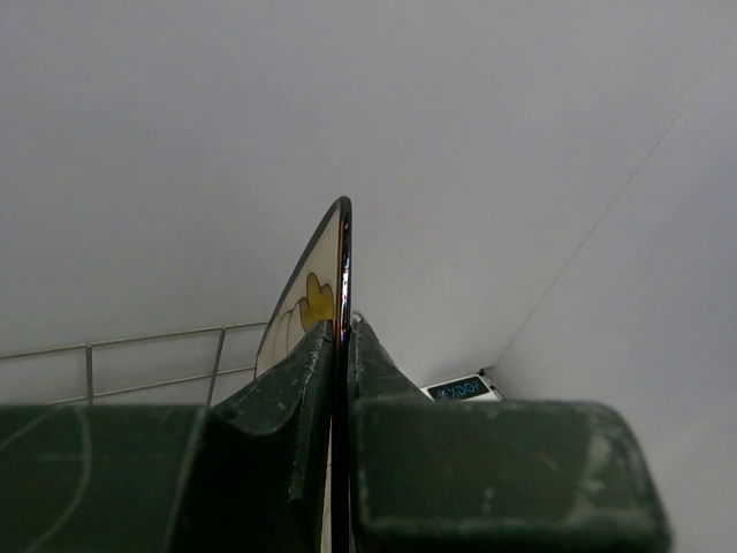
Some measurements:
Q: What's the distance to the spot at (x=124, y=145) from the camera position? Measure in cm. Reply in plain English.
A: I'd estimate 26.9 centimeters.
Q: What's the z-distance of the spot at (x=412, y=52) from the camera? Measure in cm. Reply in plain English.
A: Somewhere near 31.9 centimeters.
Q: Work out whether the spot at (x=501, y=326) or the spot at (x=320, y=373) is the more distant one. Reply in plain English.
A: The more distant is the spot at (x=501, y=326).
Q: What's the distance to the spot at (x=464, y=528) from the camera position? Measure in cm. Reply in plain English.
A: Its depth is about 2.9 centimeters.
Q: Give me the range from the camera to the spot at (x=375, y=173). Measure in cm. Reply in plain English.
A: 37.5 centimeters or so.
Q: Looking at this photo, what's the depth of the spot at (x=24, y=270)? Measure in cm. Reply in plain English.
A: Somewhere near 29.0 centimeters.
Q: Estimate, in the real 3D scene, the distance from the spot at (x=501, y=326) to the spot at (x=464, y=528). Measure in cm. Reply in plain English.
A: Around 68.5 centimeters.
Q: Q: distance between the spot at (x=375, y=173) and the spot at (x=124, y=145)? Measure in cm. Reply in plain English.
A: I get 18.8 centimeters.
